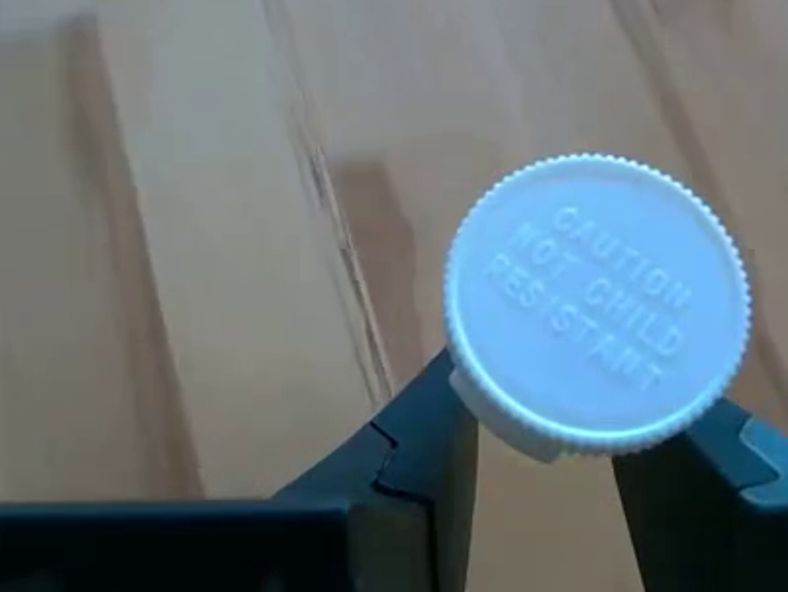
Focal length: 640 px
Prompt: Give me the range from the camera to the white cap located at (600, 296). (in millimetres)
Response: I'd estimate 58 mm.

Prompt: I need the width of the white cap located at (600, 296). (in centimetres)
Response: That'd be about 2.8 cm.

